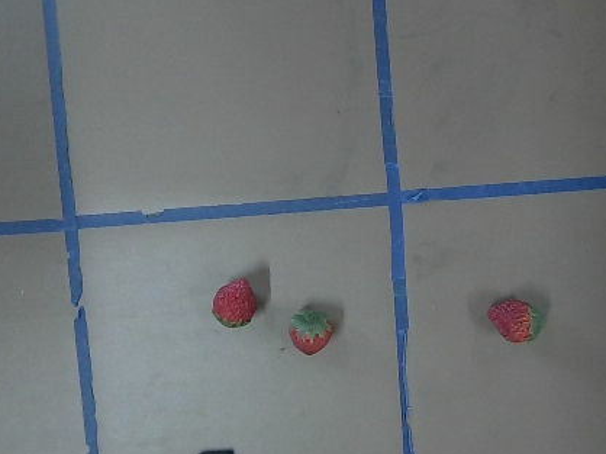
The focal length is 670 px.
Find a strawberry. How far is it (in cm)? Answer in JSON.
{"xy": [234, 300], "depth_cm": 48.3}
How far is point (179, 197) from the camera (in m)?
0.50
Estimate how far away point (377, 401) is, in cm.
51.9
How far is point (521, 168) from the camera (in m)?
0.51
